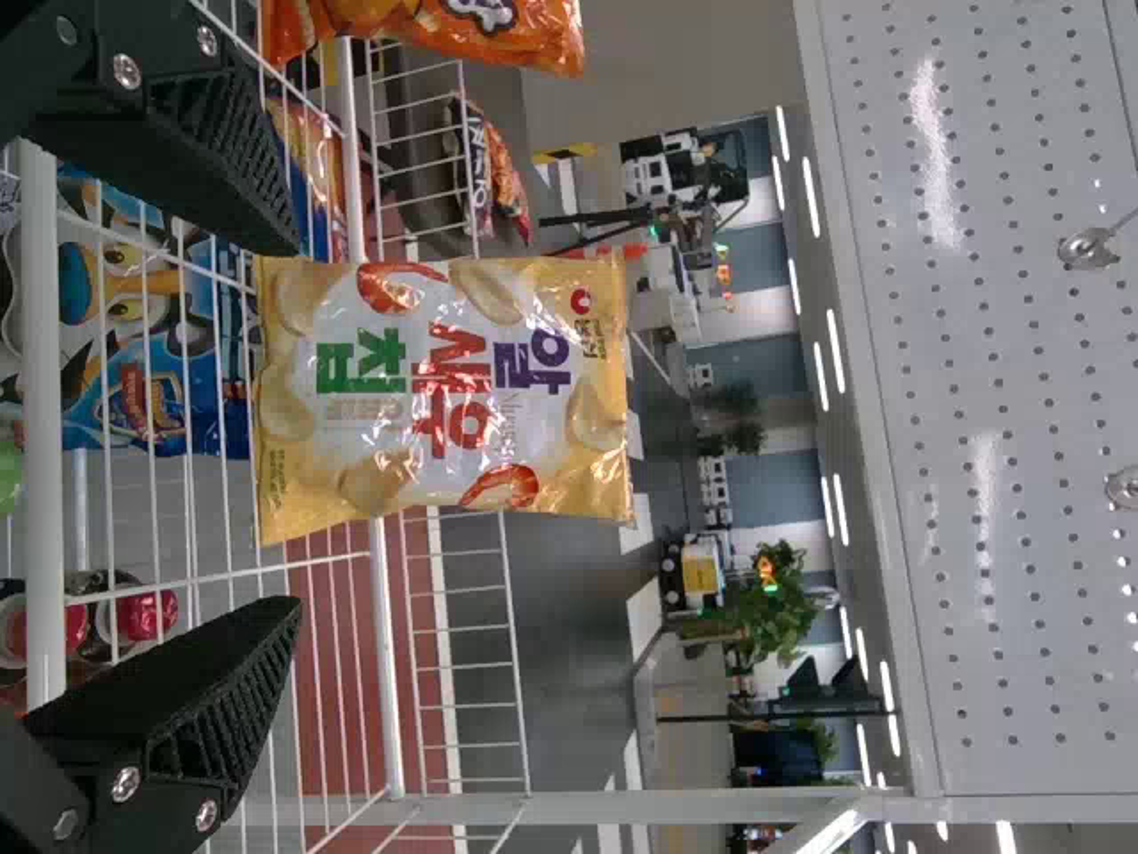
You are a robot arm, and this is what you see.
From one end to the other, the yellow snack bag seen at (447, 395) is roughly 0.223 metres.
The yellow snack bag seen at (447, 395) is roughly 0.149 metres across.
